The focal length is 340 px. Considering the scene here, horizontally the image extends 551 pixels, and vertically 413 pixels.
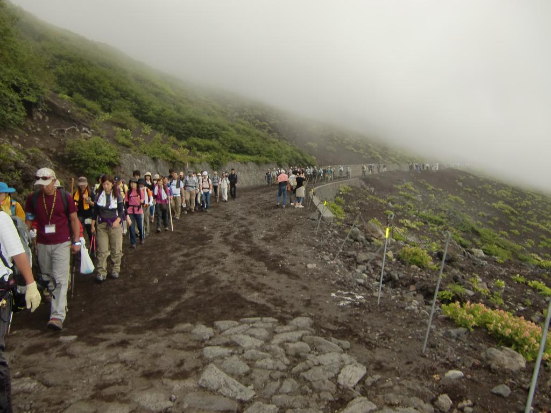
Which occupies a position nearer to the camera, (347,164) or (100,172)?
(100,172)

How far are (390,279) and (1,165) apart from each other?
12.5 metres

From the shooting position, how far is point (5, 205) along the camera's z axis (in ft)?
18.8

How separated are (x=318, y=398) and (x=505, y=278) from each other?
18868mm

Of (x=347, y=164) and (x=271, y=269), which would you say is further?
(x=347, y=164)

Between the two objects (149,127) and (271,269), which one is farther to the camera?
(149,127)

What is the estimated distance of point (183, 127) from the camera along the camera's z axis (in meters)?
31.8

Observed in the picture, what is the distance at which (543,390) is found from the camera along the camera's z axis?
4.97m

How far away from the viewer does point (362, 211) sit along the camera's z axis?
2470 cm

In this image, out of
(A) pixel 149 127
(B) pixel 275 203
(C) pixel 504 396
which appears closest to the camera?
(C) pixel 504 396

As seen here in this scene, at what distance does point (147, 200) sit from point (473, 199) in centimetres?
4999

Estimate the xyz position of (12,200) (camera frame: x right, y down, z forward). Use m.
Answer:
(-4.90, -0.12, 6.37)

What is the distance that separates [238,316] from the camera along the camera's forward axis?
6523mm

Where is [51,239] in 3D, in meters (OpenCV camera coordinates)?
(-3.80, 0.55, 5.80)

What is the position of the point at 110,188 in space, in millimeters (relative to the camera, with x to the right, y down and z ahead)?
(-3930, -430, 8164)

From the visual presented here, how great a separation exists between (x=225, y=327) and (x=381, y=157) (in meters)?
74.7

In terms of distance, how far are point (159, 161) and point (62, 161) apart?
700 cm

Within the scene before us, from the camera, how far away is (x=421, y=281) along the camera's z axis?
1023 cm

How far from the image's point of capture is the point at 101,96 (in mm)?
26703

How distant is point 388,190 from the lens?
130ft

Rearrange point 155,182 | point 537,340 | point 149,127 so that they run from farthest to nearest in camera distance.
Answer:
point 149,127, point 155,182, point 537,340

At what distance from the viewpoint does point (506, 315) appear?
6.77 metres

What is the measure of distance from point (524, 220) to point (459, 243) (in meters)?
26.7
